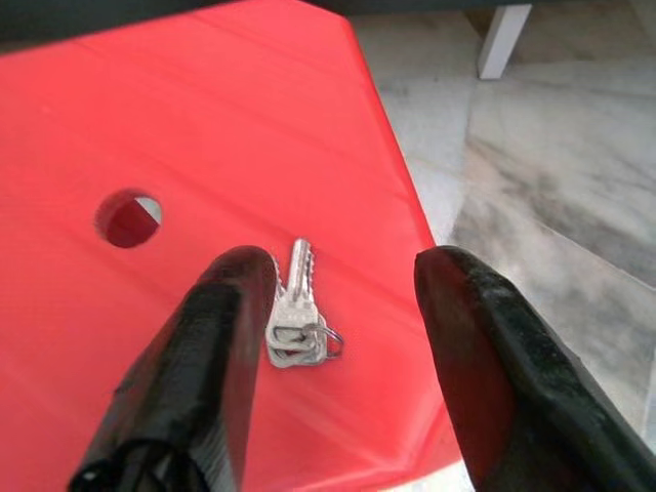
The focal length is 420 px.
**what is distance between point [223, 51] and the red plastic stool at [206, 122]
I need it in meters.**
Roughly 0.049 meters.

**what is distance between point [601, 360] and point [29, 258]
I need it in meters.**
Roughly 0.672 meters.

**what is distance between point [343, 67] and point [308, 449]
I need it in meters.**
Roughly 0.182 meters.

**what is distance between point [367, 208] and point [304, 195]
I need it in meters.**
Roughly 0.029 meters.

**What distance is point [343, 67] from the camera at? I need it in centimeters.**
Estimated at 21.9 centimeters.

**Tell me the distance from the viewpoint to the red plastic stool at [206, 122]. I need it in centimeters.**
20.9 centimeters from the camera.

